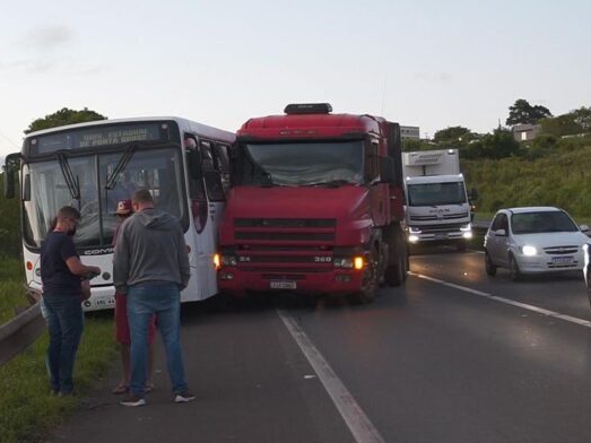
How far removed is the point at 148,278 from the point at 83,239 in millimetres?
6596

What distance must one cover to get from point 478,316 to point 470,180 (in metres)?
67.2

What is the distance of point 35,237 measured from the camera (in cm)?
1478

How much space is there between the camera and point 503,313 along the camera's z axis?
48.1 ft

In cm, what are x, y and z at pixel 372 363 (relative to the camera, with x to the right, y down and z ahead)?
(84, 156, 1033)

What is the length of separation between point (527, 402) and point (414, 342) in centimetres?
386

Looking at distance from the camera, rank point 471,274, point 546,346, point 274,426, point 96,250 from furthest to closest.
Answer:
point 471,274, point 96,250, point 546,346, point 274,426

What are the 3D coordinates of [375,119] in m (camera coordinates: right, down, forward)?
(1.59, -2.03, 18.70)

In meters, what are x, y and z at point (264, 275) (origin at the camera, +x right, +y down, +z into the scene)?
(-0.51, 0.89, 15.53)

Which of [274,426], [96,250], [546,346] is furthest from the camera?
[96,250]

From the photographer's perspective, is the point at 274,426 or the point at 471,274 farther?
the point at 471,274

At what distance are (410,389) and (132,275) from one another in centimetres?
278

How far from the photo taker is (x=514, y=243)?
19873 mm

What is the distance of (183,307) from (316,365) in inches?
287

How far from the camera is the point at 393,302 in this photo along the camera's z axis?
17.2 m

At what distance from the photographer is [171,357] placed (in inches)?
335

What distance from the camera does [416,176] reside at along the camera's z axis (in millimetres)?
33260

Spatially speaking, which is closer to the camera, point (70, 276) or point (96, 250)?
point (70, 276)

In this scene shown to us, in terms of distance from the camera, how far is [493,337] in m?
12.1

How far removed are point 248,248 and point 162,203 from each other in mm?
1821

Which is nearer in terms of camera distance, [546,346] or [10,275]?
[546,346]

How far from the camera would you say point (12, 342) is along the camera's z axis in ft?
28.2

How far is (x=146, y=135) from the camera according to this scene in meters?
14.7
